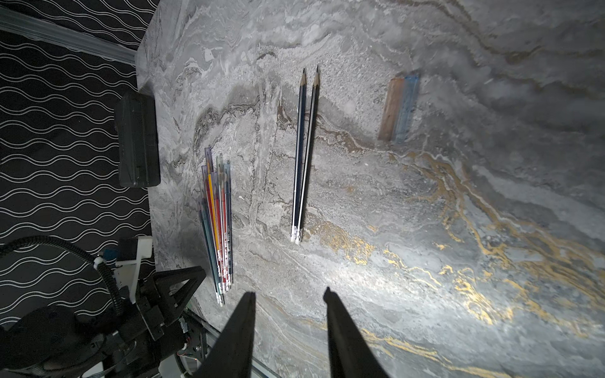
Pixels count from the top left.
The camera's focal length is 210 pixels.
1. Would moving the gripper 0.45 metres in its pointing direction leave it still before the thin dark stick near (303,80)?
no
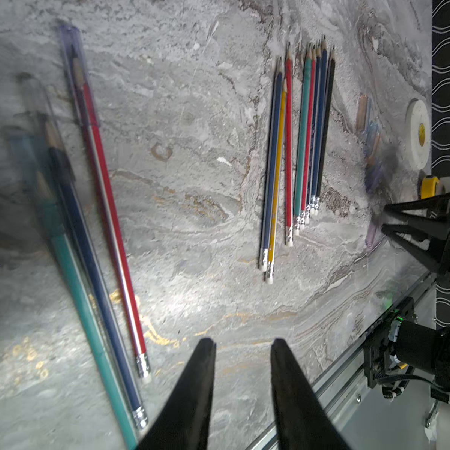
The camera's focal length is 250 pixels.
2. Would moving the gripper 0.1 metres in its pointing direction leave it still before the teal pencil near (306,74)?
yes
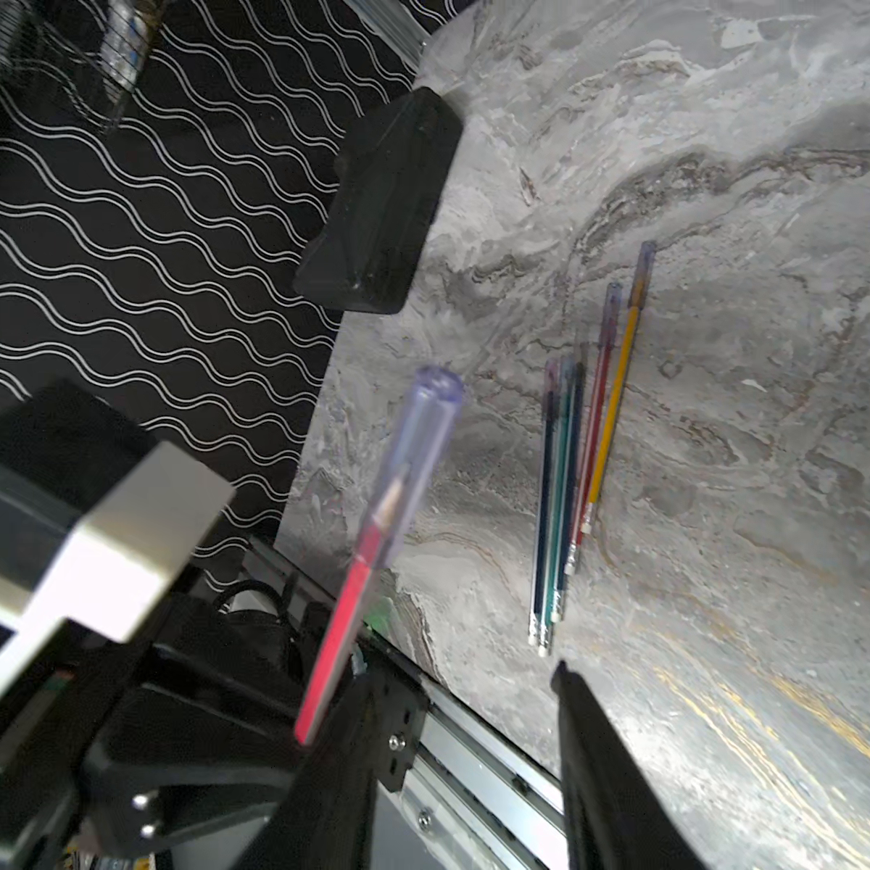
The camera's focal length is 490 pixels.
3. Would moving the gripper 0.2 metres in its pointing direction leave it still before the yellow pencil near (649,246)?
yes
